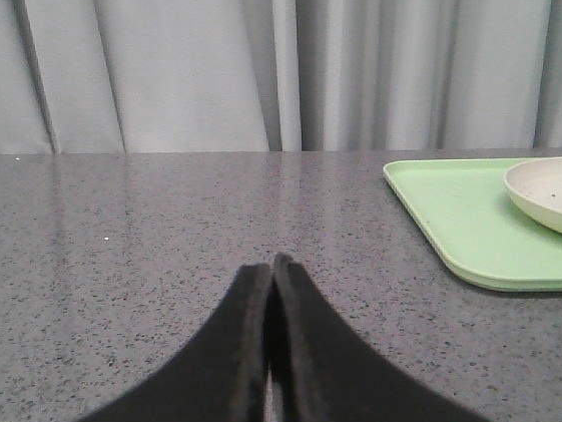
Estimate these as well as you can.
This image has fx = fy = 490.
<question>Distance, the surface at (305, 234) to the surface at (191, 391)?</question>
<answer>Approximately 0.343 metres</answer>
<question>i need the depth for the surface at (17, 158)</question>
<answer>Approximately 0.644 metres</answer>
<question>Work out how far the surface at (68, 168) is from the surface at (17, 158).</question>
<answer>Approximately 0.104 metres</answer>
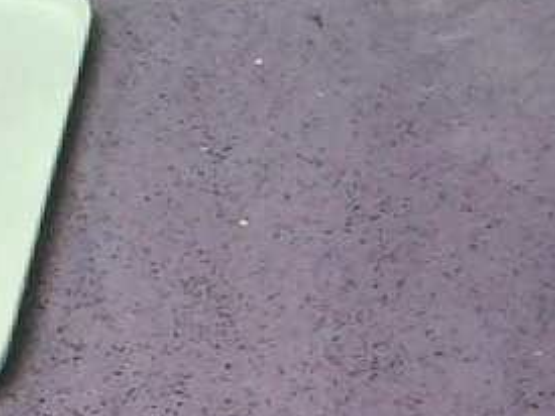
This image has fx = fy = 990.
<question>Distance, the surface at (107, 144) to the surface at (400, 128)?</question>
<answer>Approximately 0.134 metres</answer>
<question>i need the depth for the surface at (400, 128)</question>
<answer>Approximately 0.465 metres</answer>
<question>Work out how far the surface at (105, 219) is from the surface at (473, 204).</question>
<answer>Approximately 0.155 metres</answer>
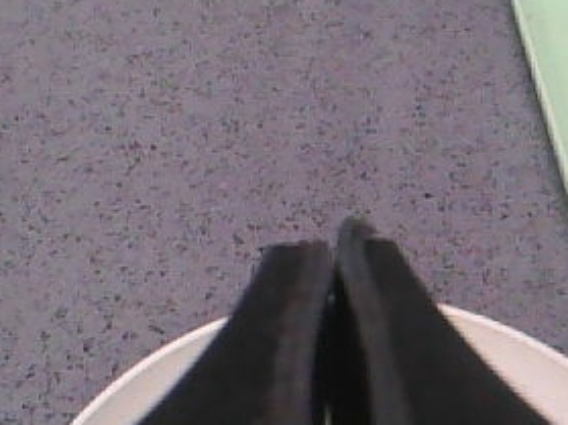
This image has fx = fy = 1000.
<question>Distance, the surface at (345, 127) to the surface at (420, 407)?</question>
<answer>Approximately 0.358 metres</answer>
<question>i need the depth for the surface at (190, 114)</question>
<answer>Approximately 0.442 metres</answer>
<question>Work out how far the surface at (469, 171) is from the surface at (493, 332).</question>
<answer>Approximately 0.110 metres</answer>
